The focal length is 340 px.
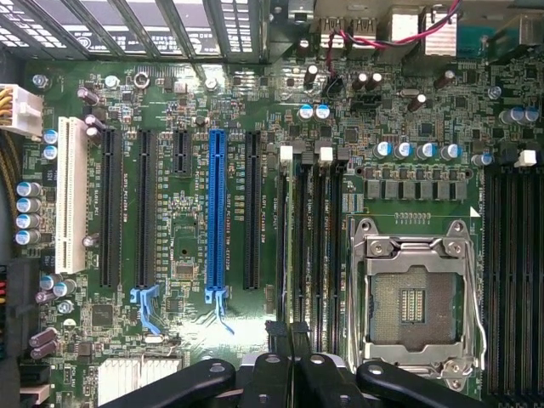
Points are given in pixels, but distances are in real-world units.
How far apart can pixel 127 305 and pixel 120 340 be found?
0.069 feet

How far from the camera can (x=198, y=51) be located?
189 millimetres

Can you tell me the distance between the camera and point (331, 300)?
0.652ft

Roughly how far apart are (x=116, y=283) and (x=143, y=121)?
97mm

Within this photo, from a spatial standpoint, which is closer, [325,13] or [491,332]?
[325,13]

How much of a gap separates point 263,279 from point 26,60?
7.56 inches

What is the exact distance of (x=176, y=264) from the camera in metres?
0.198

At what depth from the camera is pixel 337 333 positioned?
19.9cm

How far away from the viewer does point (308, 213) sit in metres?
0.199

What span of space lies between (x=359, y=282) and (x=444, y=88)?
0.426 ft

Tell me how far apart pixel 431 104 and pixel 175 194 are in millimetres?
165

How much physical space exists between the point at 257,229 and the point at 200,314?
0.061 m

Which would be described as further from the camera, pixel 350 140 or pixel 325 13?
pixel 350 140

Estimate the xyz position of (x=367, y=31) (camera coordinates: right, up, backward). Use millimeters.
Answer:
(54, 99, -186)

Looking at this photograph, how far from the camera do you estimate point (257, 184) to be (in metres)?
0.199

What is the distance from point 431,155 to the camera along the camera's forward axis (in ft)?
0.641

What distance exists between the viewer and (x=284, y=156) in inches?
7.15

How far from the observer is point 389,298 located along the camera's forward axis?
19.8 cm

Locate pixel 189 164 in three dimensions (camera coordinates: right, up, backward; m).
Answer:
(-0.048, 0.026, -0.197)

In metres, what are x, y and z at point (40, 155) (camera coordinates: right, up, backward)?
(-0.136, 0.031, -0.196)
